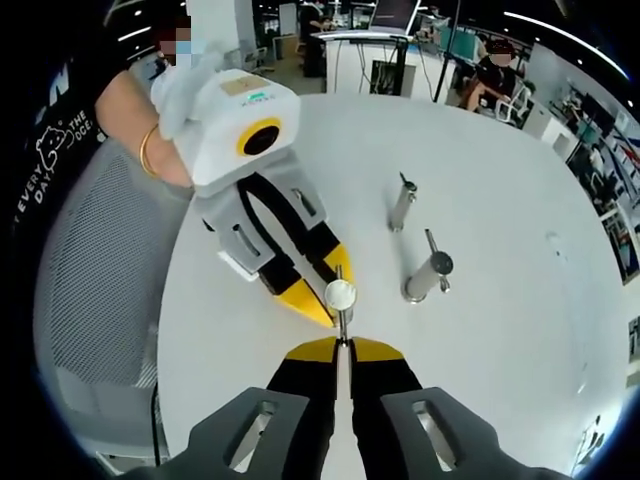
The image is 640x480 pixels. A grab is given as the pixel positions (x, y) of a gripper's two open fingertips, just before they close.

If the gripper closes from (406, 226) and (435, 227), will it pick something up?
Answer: No

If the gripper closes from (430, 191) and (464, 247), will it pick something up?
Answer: No

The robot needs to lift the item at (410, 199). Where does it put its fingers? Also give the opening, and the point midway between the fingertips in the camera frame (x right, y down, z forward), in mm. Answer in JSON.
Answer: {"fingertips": [[387, 212], [415, 203]], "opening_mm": 35, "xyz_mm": [67, -35, 199]}

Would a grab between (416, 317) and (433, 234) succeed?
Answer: Yes

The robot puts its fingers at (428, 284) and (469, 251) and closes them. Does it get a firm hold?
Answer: No

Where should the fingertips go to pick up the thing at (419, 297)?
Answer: [[395, 295], [454, 268]]

